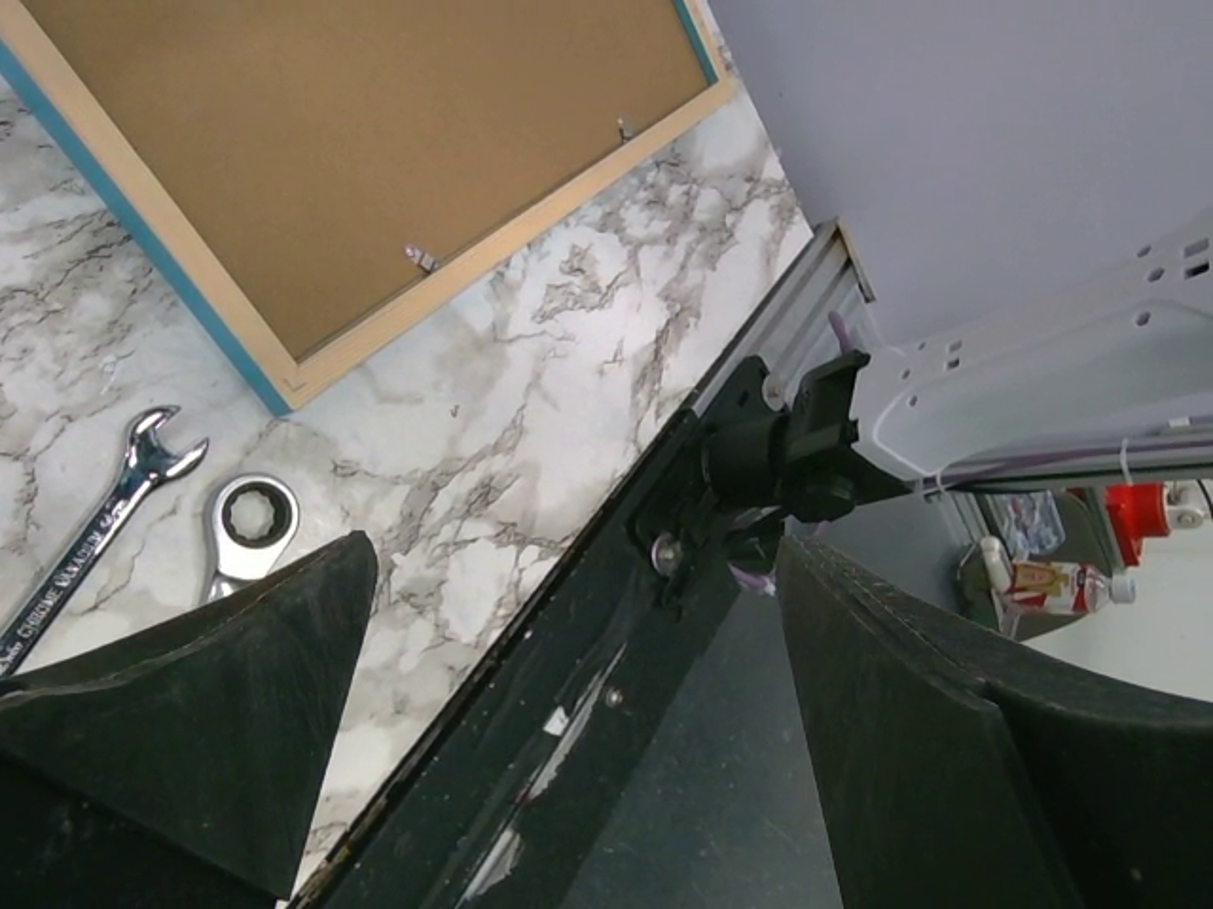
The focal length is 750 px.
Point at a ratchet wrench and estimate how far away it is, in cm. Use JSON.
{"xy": [247, 553], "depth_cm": 30.6}
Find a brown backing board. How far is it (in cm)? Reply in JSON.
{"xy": [323, 133], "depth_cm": 34.6}
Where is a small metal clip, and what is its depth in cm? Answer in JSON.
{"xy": [423, 260], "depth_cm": 37.6}
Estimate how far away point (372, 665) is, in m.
0.35
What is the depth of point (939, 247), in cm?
66.3
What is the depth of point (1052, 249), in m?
0.61
